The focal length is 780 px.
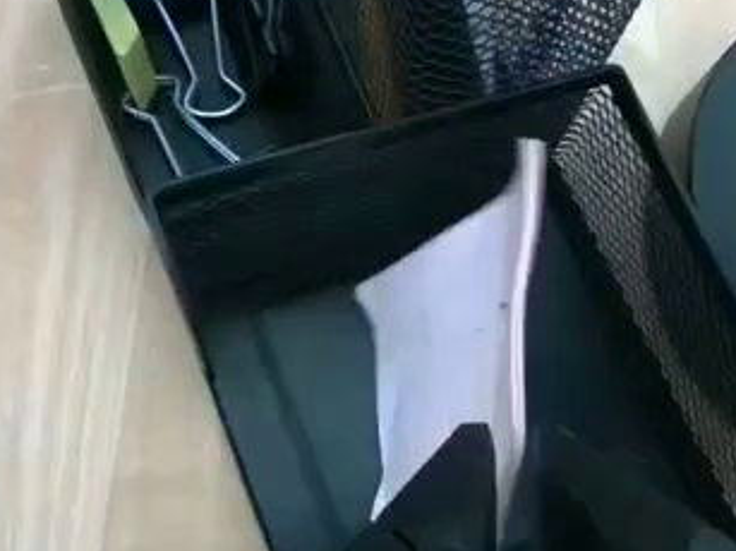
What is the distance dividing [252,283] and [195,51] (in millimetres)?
71

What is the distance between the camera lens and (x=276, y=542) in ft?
0.563

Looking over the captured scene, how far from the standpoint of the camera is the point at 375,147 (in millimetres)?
158

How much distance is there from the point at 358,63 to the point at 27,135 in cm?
9.0

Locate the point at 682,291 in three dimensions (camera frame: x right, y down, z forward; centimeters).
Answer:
(7.1, 0.3, 16.9)

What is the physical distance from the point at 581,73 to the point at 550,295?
60mm

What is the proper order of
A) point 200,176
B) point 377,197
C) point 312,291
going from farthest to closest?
1. point 312,291
2. point 377,197
3. point 200,176

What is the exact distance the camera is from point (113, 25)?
0.192m

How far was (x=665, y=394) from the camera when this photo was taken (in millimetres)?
187

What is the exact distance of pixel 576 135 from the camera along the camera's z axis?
186 millimetres

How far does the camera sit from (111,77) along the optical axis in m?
0.206

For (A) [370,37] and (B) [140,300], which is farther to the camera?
(B) [140,300]

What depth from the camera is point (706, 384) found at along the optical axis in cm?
17.0

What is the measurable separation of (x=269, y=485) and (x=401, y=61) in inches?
3.83

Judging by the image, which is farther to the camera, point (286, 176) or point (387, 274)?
point (387, 274)

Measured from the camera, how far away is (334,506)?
0.579 ft

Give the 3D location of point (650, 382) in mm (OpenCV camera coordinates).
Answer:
(72, 27, 189)

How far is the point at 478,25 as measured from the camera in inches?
5.59

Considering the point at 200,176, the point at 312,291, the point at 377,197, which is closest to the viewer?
the point at 200,176

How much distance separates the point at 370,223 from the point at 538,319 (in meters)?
0.054

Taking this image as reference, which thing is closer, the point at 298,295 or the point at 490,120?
the point at 490,120

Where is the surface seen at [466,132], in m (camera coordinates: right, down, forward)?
(0.021, -0.030, 0.165)

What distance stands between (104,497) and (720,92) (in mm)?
184
